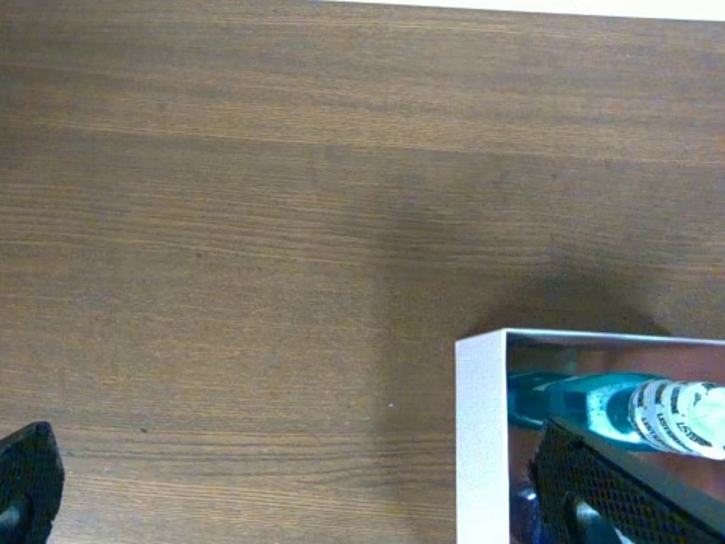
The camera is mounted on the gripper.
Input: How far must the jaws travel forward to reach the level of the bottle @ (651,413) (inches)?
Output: ~3.9 inches
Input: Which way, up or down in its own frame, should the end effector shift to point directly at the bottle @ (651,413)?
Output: down
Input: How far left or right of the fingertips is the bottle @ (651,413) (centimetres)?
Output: 15.8 centimetres to the right
